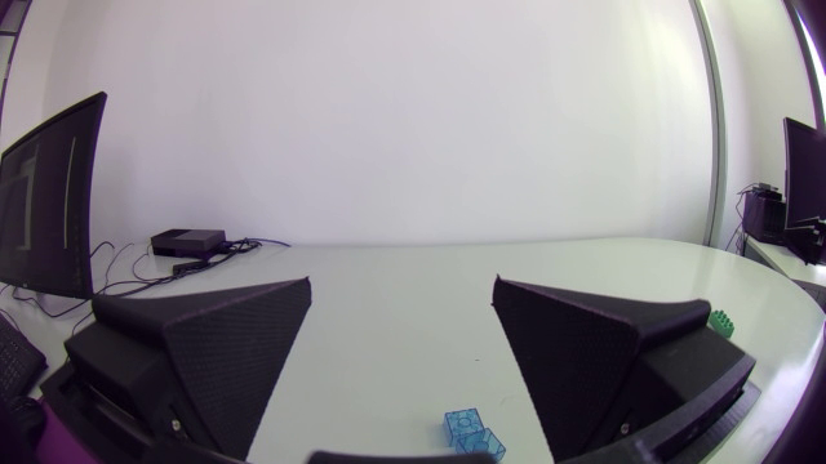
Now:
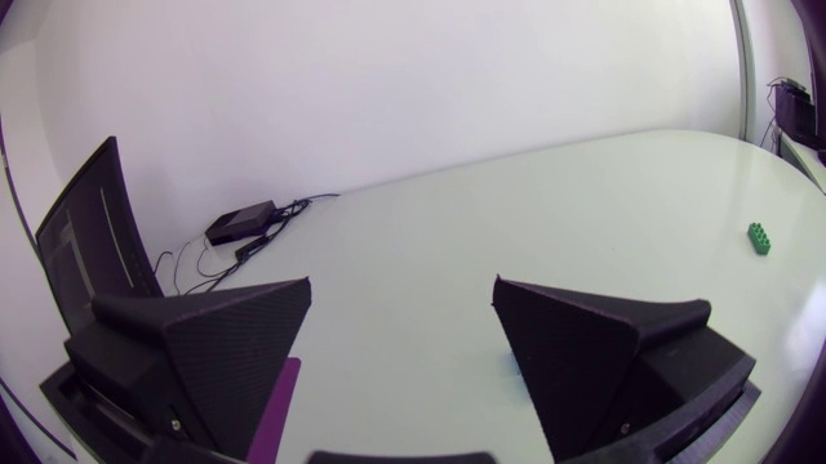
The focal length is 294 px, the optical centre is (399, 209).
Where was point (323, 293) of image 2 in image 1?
hidden
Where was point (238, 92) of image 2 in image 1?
[228, 112]
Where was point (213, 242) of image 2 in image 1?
[155, 251]
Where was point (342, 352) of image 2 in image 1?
hidden
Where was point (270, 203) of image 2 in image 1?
[221, 232]
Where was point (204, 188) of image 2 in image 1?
[164, 195]
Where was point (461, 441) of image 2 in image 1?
out of view
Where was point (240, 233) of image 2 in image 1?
[184, 251]
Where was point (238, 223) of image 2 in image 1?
[185, 240]
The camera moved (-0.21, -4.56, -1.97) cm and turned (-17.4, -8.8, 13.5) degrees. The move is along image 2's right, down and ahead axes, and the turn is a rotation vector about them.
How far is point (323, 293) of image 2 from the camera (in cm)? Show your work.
Same point in image 1: hidden, so can't triangulate
Depth: about 47.8 cm
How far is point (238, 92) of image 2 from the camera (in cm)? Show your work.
Same point in image 1: (228, 112)
Lens distortion: too large to triangulate
Depth: about 72.3 cm
